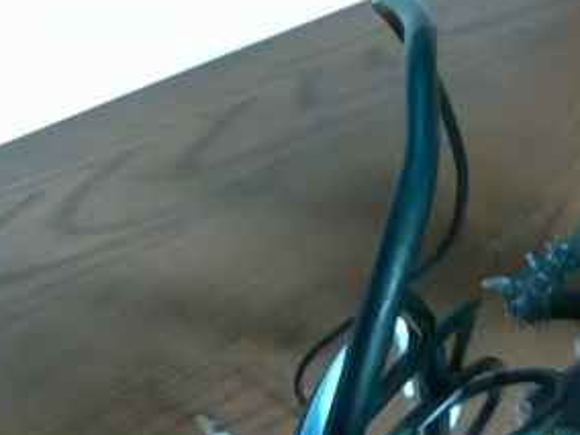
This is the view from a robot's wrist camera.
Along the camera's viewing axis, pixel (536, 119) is 24.3 inches out.
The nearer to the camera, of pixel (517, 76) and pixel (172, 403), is pixel (172, 403).
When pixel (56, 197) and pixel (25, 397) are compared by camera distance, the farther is pixel (56, 197).
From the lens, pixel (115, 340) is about 17.4 inches away.
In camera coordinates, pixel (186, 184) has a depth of 21.1 inches.
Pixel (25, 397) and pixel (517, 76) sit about 20.5 inches from each other.
